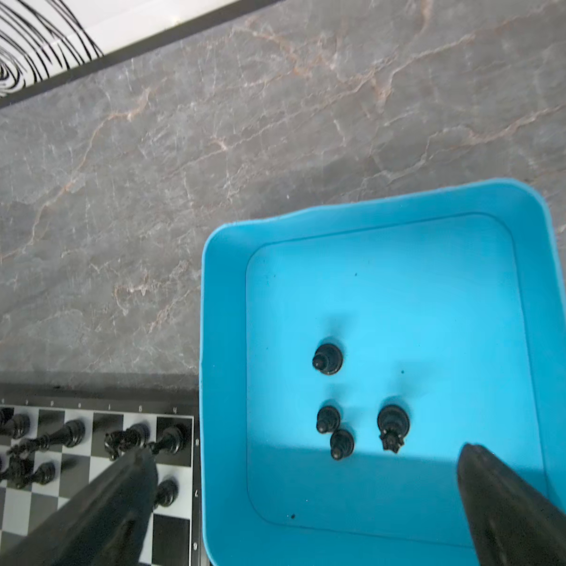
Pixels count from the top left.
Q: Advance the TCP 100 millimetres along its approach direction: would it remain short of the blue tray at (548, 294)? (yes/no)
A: No.
